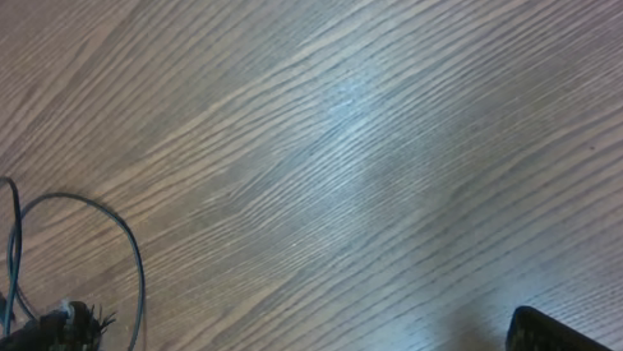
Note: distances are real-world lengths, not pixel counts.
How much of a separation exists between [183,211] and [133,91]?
120 mm

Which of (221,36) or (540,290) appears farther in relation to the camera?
(221,36)

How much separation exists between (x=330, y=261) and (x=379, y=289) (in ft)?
0.16

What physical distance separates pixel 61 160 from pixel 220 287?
202mm

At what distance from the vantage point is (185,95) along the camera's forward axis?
36.9 centimetres

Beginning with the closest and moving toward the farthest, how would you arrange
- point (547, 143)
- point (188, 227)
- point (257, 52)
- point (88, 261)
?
point (547, 143) → point (257, 52) → point (188, 227) → point (88, 261)

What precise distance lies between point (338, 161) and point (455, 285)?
0.454ft

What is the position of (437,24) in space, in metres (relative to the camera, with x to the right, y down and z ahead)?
(0.097, -0.116, 0.320)

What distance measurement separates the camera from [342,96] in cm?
34.0

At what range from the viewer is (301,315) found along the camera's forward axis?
1.209ft

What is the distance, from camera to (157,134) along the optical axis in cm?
37.9

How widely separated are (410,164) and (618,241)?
16.3 centimetres

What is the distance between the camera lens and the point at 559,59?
0.999 feet

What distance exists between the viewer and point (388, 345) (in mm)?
355

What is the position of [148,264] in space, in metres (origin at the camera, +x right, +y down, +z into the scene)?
(-0.156, 0.086, 0.395)

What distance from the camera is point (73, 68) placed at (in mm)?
390

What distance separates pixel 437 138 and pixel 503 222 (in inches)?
3.30

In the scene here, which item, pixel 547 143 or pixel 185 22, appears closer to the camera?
pixel 547 143

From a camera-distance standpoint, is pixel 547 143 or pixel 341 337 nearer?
pixel 547 143

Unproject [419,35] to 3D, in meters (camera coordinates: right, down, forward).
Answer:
(0.084, -0.110, 0.323)

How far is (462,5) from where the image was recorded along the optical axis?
314 mm

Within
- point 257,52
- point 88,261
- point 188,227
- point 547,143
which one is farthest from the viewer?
point 88,261

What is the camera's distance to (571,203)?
1.028ft
